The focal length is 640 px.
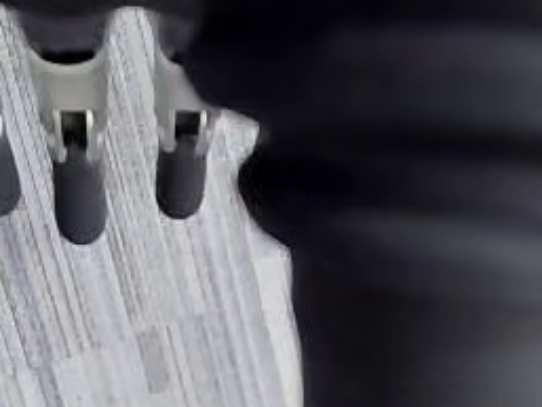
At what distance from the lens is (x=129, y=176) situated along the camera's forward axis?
645 millimetres

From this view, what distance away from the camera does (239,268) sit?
72.9 cm

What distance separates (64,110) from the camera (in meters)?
0.149

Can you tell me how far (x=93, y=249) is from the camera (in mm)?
613

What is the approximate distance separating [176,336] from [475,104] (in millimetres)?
634

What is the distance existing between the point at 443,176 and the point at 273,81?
0.018 m

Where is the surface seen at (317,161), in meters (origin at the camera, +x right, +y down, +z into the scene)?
(0.004, -0.004, 0.065)

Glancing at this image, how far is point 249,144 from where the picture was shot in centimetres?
74.2

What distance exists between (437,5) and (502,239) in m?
0.020

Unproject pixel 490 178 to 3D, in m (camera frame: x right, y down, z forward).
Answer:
(0.018, -0.002, 0.060)

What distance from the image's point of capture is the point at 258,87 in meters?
0.066

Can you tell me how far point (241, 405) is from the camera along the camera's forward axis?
28.12 inches

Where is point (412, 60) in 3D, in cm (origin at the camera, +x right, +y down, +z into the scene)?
(1.1, -1.1, 5.9)

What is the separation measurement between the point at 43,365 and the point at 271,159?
562mm

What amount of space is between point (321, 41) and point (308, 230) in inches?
0.68

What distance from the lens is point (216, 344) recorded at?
69.7 centimetres

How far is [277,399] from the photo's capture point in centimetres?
74.9

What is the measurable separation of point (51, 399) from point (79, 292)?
0.108 m
